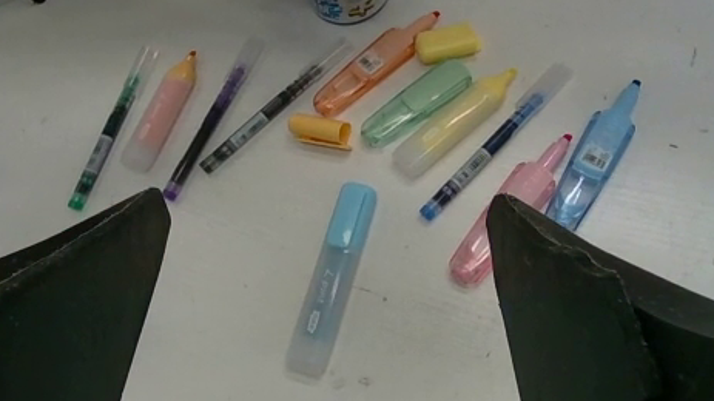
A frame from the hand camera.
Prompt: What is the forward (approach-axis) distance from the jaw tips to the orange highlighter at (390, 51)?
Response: Around 24.0cm

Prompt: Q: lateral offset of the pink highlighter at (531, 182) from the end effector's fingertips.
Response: Right 11.5cm

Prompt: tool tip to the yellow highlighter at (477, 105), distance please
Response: Around 26.8cm

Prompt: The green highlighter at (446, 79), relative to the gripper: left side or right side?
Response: Right

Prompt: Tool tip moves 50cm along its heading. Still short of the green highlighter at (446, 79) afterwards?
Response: No

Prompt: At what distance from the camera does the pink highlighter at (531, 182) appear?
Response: Around 36.7cm

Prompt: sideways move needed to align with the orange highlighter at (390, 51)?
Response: Right 3.3cm

